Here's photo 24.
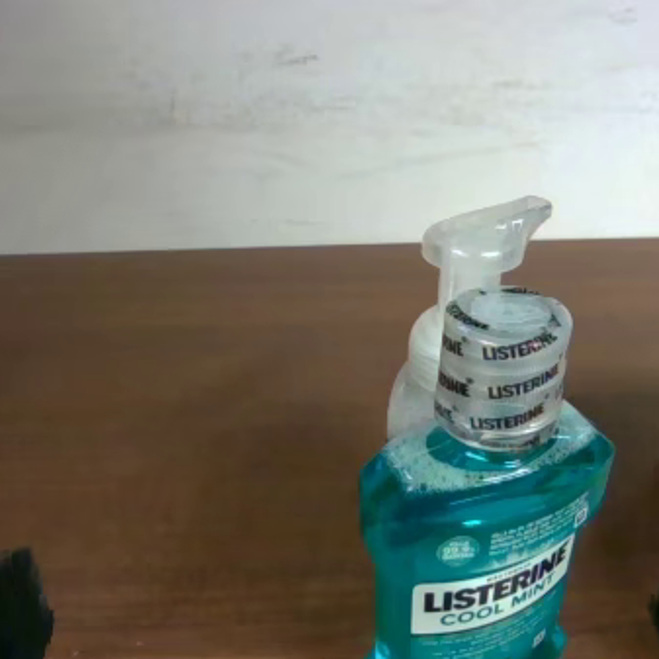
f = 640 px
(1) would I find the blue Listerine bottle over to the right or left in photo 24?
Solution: Right
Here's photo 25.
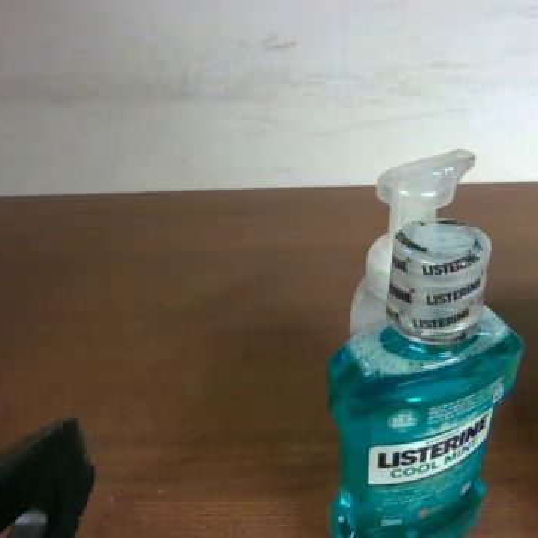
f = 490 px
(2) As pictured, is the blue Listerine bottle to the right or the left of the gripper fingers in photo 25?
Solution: Right
